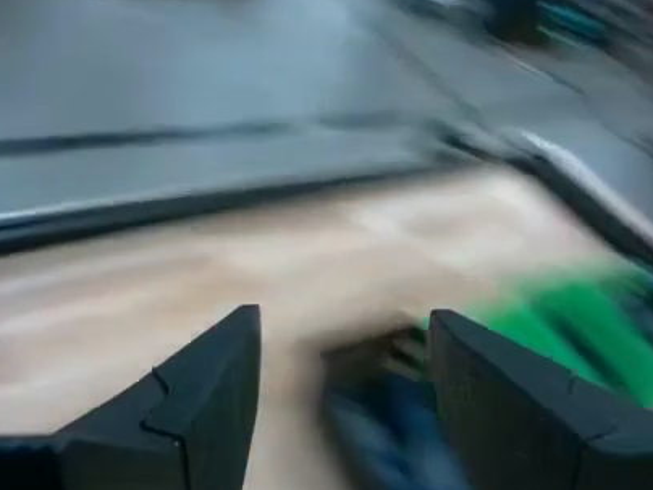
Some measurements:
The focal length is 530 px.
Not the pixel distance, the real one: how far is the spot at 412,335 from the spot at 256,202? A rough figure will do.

17 cm

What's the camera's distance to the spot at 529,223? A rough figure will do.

56 cm

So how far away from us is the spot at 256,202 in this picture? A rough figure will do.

45 cm

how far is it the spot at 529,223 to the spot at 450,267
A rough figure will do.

14 cm

